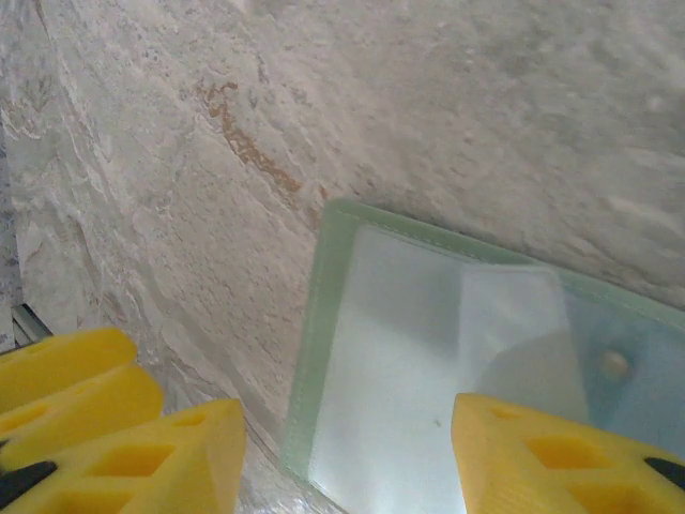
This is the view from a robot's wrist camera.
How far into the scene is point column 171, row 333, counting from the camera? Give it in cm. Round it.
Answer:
22 cm.
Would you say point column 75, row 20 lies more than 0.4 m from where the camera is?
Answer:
No.
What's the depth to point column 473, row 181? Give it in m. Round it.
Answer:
0.11 m.
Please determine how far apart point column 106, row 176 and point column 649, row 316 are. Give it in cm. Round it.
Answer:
26 cm.
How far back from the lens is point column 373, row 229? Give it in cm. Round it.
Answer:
13 cm.
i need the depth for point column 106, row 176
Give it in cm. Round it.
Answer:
24 cm.
